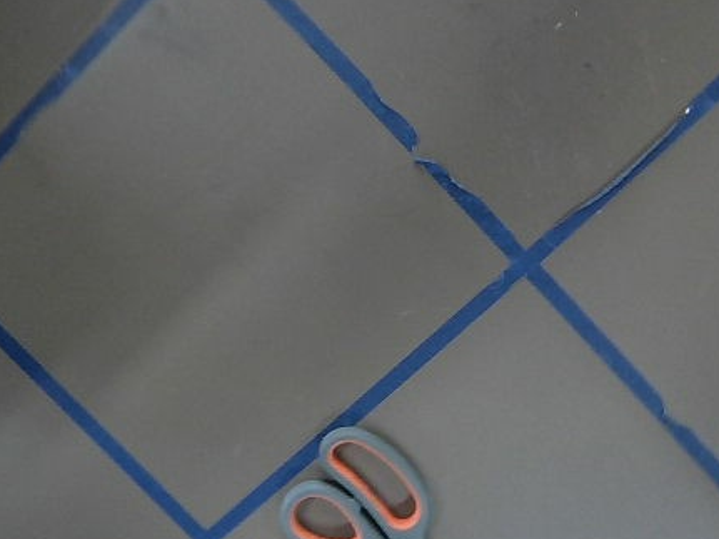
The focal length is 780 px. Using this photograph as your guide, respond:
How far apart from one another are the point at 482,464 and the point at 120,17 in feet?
1.004

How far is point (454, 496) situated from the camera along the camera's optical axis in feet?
1.410

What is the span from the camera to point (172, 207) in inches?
16.26

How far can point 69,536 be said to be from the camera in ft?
1.442

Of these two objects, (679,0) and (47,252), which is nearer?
(679,0)

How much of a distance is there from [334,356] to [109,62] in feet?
0.640

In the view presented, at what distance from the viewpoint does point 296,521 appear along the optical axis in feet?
1.412

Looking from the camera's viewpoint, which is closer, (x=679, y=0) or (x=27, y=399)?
(x=679, y=0)

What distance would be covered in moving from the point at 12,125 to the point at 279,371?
19.5cm

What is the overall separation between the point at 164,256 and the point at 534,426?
22.1cm

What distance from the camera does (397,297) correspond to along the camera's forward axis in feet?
1.365

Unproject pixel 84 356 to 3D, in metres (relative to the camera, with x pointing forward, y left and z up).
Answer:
(0.425, 0.154, -0.049)

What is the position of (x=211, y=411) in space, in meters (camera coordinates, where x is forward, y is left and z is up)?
(0.427, 0.083, -0.080)

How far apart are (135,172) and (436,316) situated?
178 mm

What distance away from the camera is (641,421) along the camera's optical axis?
42.0 cm

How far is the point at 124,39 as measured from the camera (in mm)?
402

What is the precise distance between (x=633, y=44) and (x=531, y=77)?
0.167ft

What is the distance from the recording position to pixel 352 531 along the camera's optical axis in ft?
1.424

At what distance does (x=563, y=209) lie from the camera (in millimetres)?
407

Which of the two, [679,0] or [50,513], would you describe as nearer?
[679,0]

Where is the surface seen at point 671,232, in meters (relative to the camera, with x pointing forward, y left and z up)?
(0.407, -0.159, 0.018)
